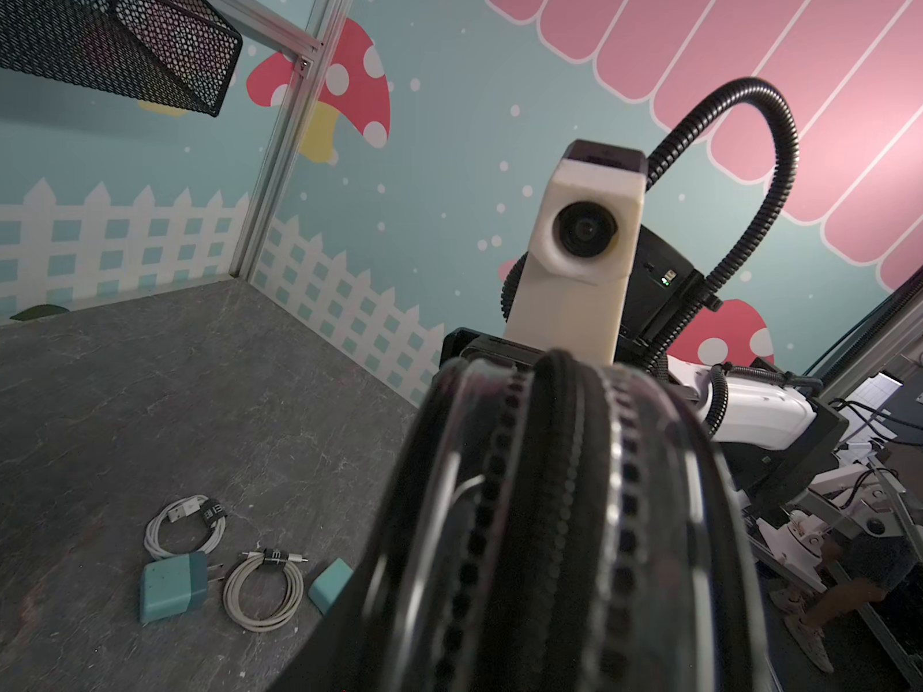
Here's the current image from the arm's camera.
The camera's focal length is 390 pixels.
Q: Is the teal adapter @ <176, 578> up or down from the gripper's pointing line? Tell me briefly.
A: It's down.
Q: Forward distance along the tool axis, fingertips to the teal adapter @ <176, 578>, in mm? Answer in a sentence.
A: Moving straight along its axis, the tool tip reaches the level of the teal adapter @ <176, 578> after 158 mm.
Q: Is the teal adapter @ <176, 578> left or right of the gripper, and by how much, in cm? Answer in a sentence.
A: The arm's lateral step to align the jaws with the teal adapter @ <176, 578> is 27.5 cm left.
